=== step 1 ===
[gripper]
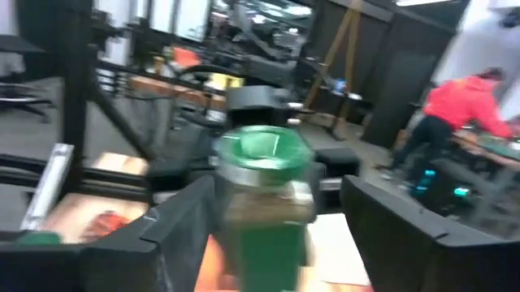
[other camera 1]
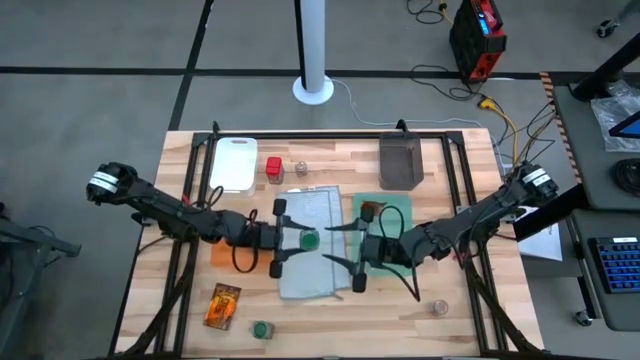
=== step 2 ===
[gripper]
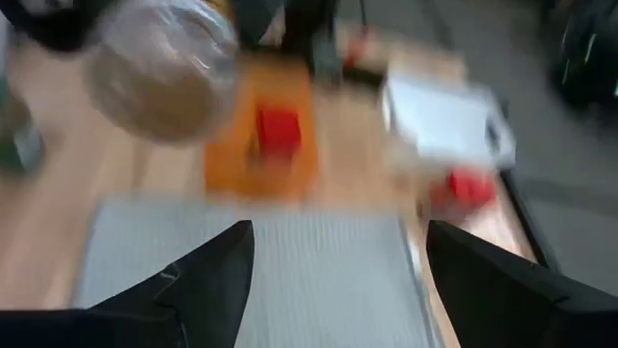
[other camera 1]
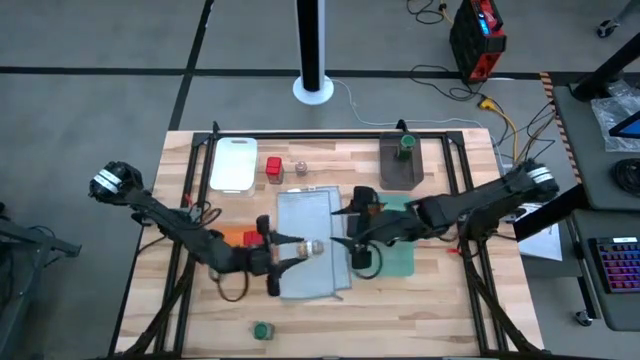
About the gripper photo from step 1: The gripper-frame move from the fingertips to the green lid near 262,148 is 0.9 centimeters left, 0.7 centimeters up and 2.8 centimeters forward.
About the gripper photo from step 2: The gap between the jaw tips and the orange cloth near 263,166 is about 26.6 centimeters.
